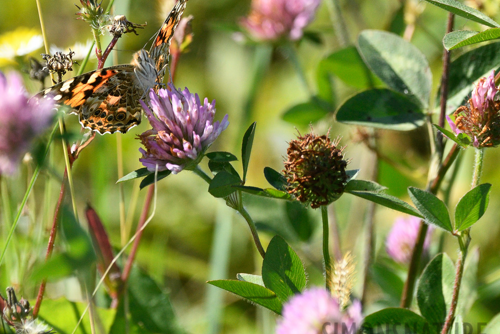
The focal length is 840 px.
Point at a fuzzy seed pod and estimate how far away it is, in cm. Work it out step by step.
Pixel: (315, 170)
Edge pixels: (309, 133), (320, 206)
Apparent size = √((320 − 309)² + (206 − 133)²) = 74 px
True size ≈ 2.1 cm
Depth = focal length × true size ÷ apparent size = 840 × 2.1 ÷ 74 = 23.8 cm
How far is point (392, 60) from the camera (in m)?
0.291
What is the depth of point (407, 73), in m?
0.289
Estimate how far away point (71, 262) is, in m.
0.189
